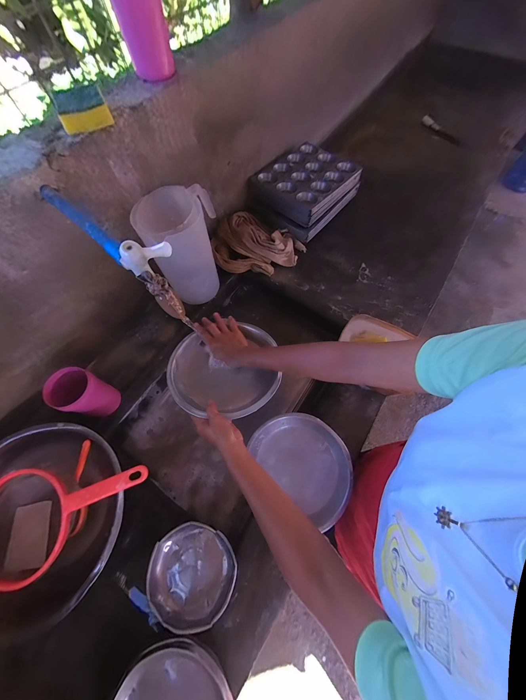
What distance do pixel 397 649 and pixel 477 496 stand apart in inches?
5.84

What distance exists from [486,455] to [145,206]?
73.6 cm

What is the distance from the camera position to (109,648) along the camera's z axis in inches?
17.41

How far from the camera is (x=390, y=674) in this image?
0.641 ft

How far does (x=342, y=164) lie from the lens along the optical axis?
0.829m

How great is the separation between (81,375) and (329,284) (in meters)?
0.692

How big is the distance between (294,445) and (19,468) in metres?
0.586

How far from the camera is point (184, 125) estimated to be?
20.66 inches

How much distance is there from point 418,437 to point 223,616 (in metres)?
0.499

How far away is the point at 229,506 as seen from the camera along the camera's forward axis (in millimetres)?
592

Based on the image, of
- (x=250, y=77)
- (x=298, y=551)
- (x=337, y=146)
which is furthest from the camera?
(x=337, y=146)

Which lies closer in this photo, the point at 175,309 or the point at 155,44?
the point at 175,309

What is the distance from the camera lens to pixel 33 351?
0.514m

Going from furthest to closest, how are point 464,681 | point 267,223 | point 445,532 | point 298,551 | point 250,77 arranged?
1. point 267,223
2. point 250,77
3. point 298,551
4. point 445,532
5. point 464,681

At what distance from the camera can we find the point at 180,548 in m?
0.496

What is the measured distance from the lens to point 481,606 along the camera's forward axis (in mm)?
165

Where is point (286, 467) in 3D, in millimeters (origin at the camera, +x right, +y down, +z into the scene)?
(54, 273, 559)

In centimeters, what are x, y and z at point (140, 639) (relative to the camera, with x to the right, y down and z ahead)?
(-23.4, 55.2, 45.9)

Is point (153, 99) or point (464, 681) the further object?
point (153, 99)

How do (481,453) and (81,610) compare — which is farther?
(81,610)

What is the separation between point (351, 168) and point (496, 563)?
3.336 feet

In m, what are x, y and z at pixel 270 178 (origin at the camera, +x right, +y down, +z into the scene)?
(0.025, -0.562, 0.793)

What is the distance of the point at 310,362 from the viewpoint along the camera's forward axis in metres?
0.427
